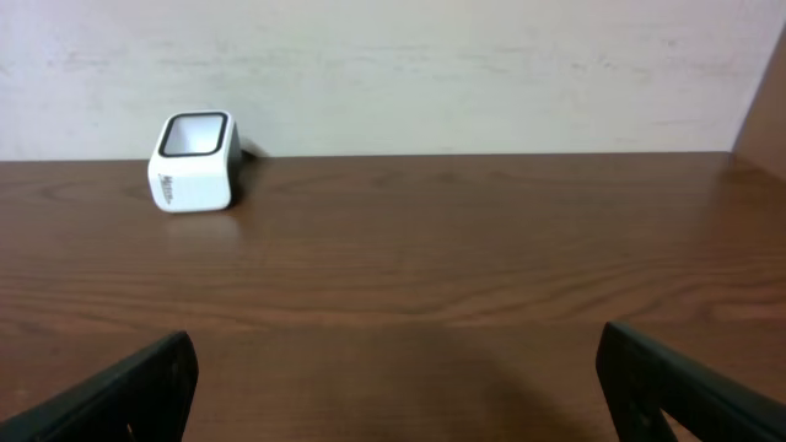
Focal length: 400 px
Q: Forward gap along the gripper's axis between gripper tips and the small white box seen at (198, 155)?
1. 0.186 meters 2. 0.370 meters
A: 2
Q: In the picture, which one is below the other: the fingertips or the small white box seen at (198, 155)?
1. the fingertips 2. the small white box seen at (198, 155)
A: 1
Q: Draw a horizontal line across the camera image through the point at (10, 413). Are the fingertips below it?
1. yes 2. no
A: 2
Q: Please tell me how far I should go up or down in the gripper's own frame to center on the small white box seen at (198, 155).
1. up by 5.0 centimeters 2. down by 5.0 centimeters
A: 2
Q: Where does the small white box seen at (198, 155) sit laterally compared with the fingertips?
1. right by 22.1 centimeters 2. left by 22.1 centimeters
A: 2
